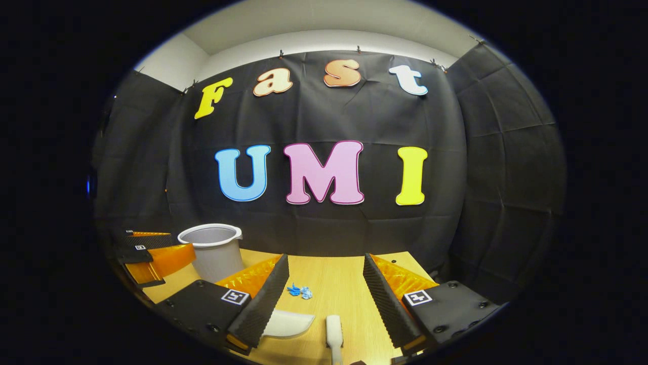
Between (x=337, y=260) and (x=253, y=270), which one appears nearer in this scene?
(x=253, y=270)

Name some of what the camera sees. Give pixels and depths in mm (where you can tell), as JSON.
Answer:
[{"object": "garbage bin", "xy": [211, 250], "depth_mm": 343}, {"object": "trash", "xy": [296, 291], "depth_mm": 422}, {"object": "dustpan", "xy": [286, 324]}]

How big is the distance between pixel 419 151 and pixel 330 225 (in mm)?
552

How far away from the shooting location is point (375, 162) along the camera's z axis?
0.64 m

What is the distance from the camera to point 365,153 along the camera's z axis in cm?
64.2

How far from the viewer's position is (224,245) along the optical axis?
374mm

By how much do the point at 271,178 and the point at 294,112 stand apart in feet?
1.14

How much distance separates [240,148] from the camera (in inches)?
26.07

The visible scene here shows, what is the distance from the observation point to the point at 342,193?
661mm

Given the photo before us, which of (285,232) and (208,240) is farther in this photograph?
(285,232)

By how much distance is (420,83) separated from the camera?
0.60 m

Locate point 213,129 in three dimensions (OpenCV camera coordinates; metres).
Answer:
(-0.578, -0.334, 0.640)

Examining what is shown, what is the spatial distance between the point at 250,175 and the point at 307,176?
0.26 meters

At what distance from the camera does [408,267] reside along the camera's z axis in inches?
21.45

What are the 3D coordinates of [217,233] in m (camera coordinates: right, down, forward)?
(-0.413, 0.206, 0.496)

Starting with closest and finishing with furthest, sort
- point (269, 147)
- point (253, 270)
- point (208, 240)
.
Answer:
point (253, 270) < point (208, 240) < point (269, 147)

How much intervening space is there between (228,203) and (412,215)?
2.892 ft

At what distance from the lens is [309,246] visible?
702mm
